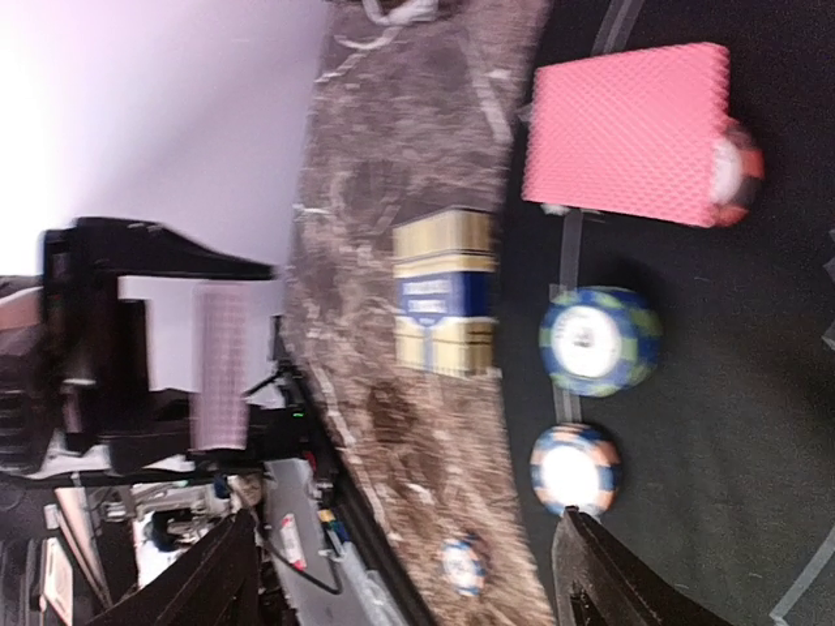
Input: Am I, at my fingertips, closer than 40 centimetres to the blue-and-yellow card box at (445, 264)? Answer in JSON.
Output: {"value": true}
